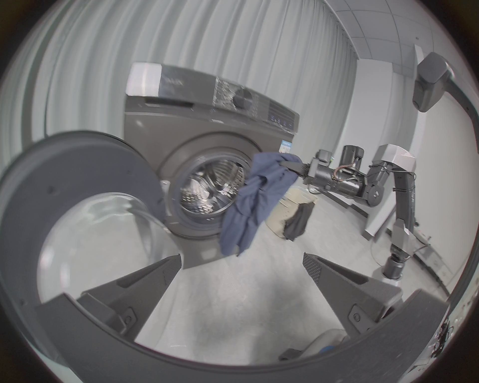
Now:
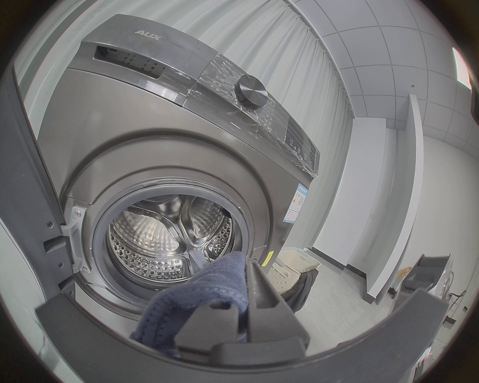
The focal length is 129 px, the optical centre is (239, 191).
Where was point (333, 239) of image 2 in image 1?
hidden
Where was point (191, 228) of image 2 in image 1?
[215, 180]
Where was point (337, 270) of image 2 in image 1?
[341, 208]
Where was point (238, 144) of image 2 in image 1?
[239, 130]
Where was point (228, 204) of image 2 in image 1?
[239, 160]
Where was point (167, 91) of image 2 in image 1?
[197, 114]
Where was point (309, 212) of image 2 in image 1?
[313, 155]
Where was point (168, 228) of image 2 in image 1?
[200, 183]
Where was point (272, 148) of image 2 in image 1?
[259, 125]
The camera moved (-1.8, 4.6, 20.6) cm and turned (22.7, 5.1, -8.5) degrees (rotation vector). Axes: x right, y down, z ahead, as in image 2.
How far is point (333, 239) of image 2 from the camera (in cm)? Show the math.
In image 1: hidden, so can't triangulate
Depth ≈ 184.1 cm
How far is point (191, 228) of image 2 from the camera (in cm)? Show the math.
In image 1: (215, 180)
Lens distortion: small
Without the rotation = (215, 180) rotated by (-22.7, -5.1, 8.5) degrees = (200, 228)
Shift in x = 200 - 191 = 9 px, too small to triangulate
Depth ≈ 52.2 cm
